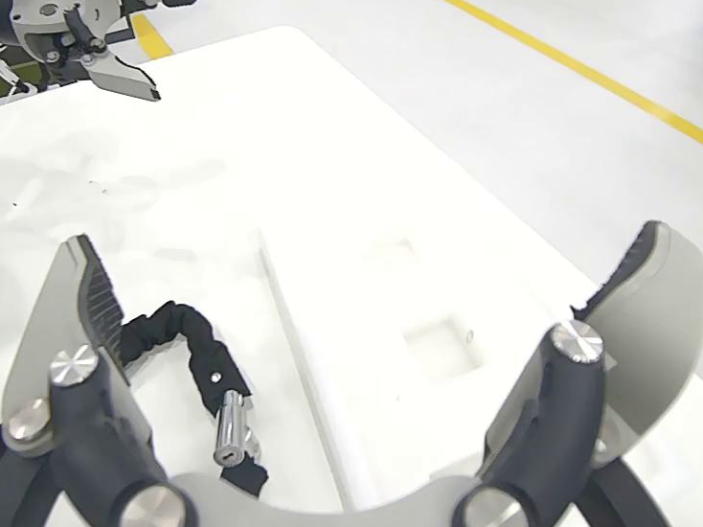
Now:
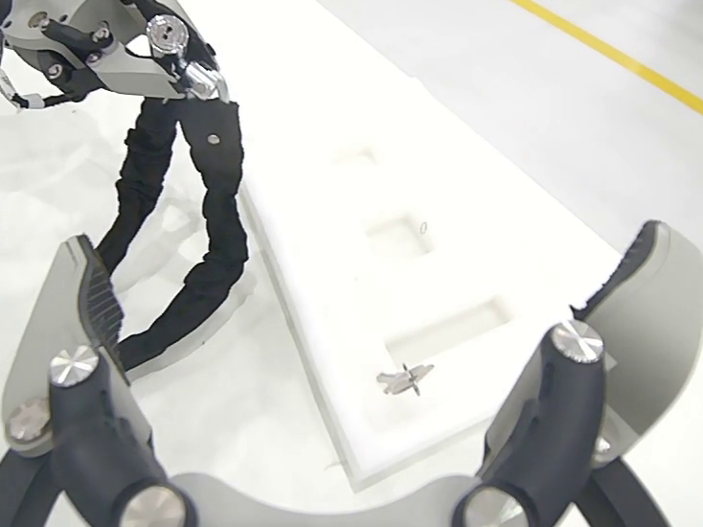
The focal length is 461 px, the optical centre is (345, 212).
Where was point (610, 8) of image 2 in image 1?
[637, 56]
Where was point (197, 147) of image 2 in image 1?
moved
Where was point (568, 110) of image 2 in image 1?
[598, 162]
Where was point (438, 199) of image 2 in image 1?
[478, 302]
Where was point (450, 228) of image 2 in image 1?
[492, 337]
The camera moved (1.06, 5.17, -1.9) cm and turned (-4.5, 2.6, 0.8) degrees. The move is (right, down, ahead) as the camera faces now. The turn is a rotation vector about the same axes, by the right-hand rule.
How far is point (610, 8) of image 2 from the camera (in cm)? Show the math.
In image 1: (637, 56)
Lens distortion: too large to triangulate
Depth by eye ≈ 202.5 cm
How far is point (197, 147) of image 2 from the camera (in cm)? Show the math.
In image 1: it moved, so can't triangulate
Depth by eye ≈ 27.0 cm
